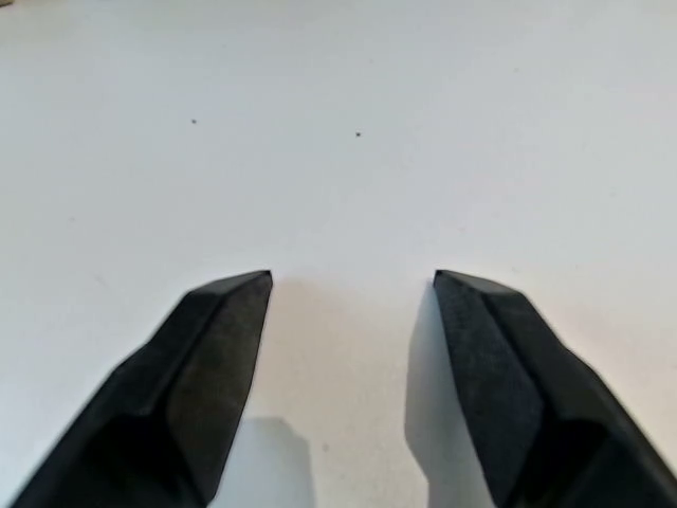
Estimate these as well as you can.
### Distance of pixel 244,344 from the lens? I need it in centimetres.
8.3 cm.

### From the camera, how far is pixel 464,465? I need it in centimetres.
7.3 cm.

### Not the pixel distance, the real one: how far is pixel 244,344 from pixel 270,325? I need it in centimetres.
1.1 cm.

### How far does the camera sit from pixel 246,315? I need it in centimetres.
8.4 cm.

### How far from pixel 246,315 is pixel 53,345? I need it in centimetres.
5.6 cm.

